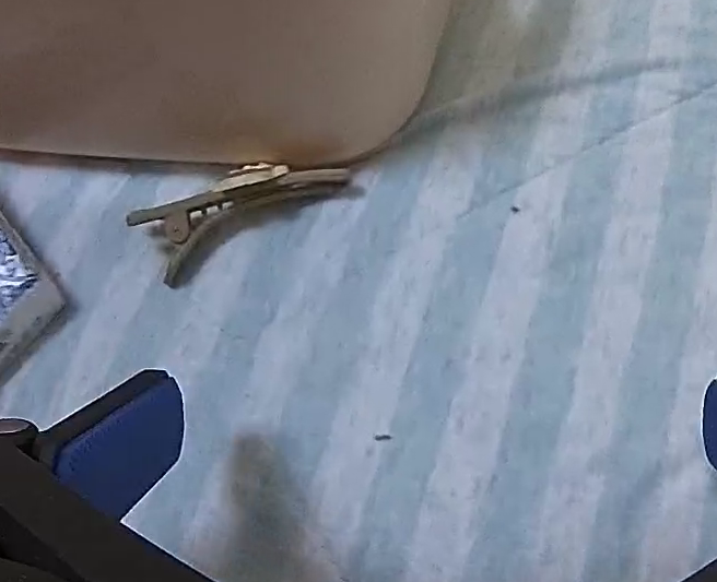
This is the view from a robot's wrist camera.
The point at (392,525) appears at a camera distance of 6.6 inches.
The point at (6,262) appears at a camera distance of 7.6 inches.
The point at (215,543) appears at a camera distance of 6.8 inches.
